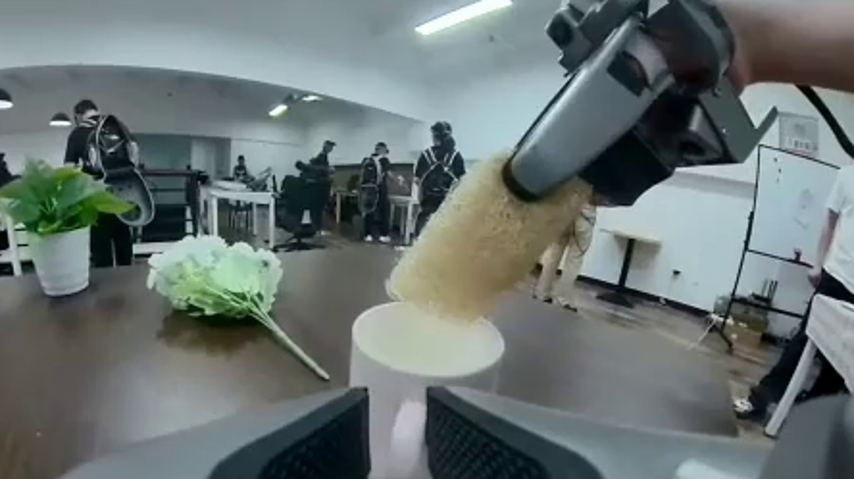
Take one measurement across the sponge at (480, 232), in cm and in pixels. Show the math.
Actual span ≈ 5.5 cm
Opposite edges: (445, 202), (528, 273)
Span in the image = sqrt((528 - 445)^2 + (273 - 202)^2) = 109 px
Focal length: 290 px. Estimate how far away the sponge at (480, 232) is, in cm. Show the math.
Distance from the camera = focal length * actual span / span in the image = 290 * 5.5 / 109 = 14.6 cm
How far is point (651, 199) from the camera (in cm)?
255.7
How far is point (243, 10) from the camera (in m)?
2.608
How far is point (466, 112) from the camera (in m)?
4.044
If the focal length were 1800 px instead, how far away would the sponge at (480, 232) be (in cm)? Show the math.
Distance from the camera = focal length * actual span / span in the image = 1800 * 5.5 / 109 = 90.8 cm
